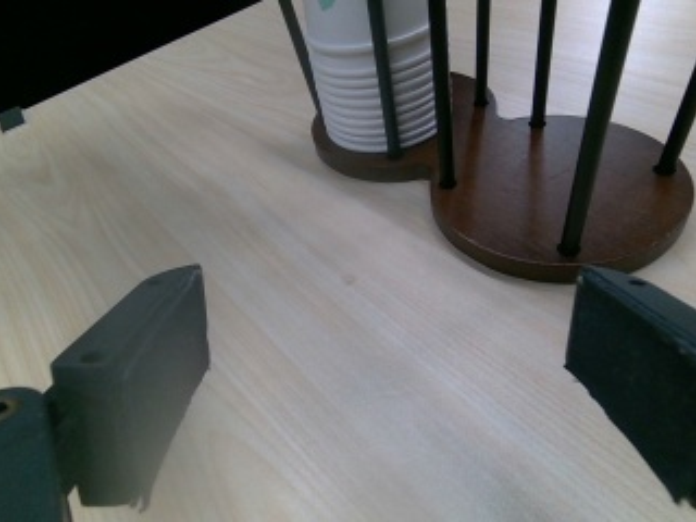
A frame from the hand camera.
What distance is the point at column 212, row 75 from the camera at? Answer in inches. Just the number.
15.9
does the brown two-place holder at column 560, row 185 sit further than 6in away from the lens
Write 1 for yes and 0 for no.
1
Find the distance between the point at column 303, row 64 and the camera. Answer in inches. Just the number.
10.4
